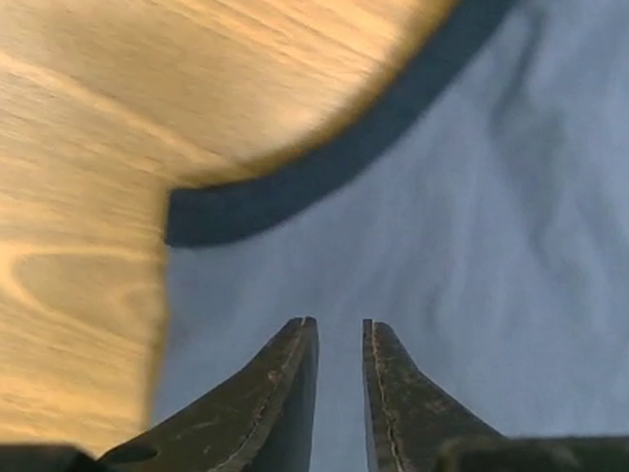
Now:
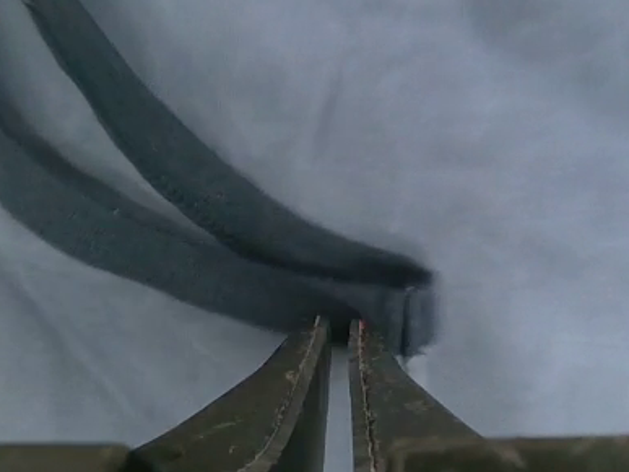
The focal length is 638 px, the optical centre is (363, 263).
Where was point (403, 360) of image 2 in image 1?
on the gripper
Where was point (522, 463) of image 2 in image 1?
on the gripper
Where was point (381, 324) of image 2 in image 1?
moved
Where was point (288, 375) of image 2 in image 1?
on the gripper
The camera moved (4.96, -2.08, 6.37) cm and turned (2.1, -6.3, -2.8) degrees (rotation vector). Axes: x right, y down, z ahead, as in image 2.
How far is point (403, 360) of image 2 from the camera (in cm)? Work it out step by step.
Match in image 1: it moves with the camera, so can't triangulate
Depth ≈ 11.2 cm
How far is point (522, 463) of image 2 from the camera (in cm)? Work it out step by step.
Match in image 1: it moves with the camera, so can't triangulate
Depth ≈ 3.4 cm
